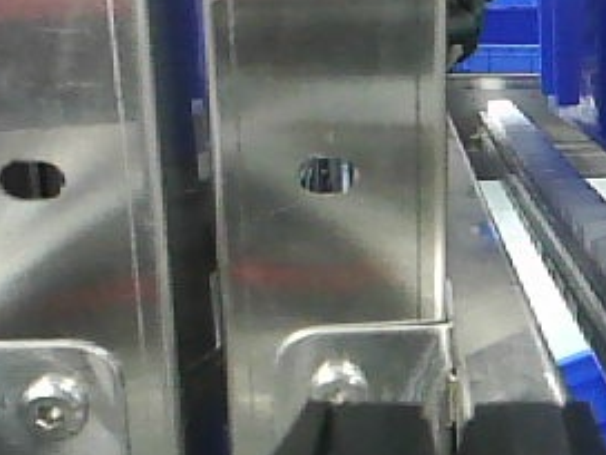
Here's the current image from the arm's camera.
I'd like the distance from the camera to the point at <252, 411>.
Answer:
I'd estimate 25.1 cm.
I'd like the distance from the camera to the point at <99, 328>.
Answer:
I'd estimate 23.8 cm.
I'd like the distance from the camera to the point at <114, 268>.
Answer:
I'd estimate 23.5 cm.
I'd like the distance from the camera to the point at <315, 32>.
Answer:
I'd estimate 22.1 cm.
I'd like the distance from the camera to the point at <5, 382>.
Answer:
I'd estimate 24.3 cm.
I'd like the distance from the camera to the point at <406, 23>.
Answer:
I'd estimate 21.7 cm.
